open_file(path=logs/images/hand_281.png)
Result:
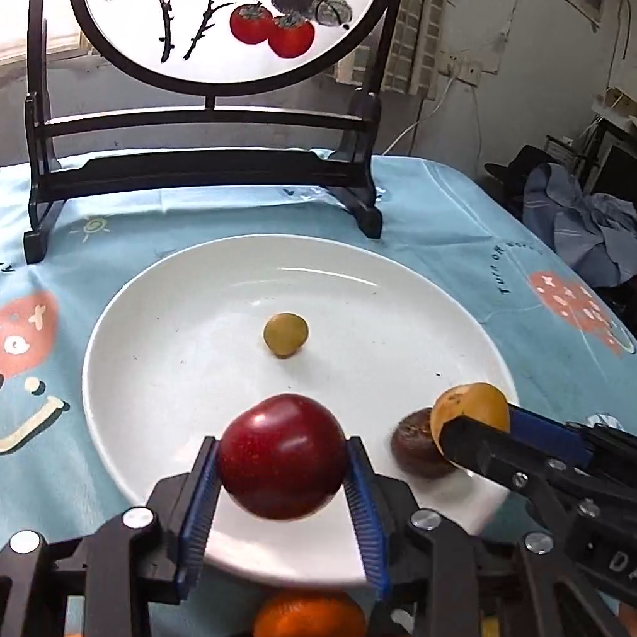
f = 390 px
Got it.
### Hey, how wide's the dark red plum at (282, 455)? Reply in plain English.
A gripper closing on the dark red plum at (282, 455) needs an opening of about 3.7 cm.

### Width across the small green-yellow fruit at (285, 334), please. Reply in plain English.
The true width of the small green-yellow fruit at (285, 334) is 2.8 cm.

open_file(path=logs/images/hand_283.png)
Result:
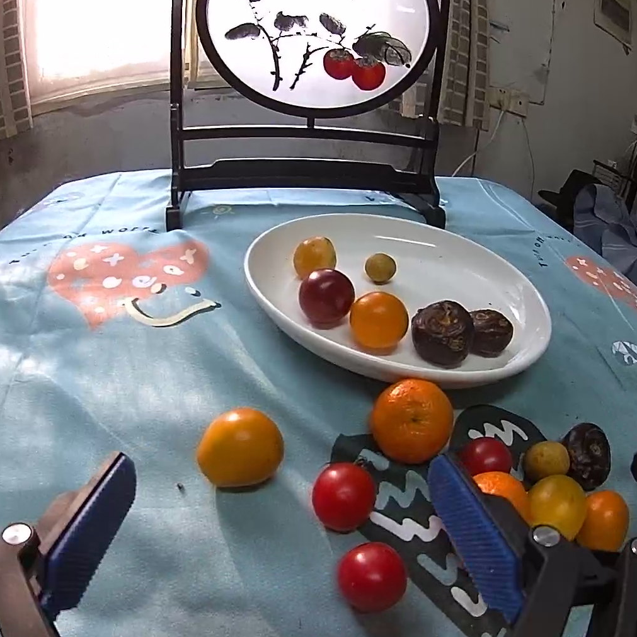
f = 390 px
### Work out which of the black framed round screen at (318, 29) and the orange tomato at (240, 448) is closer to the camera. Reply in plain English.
For the black framed round screen at (318, 29) versus the orange tomato at (240, 448), closer to the camera is the orange tomato.

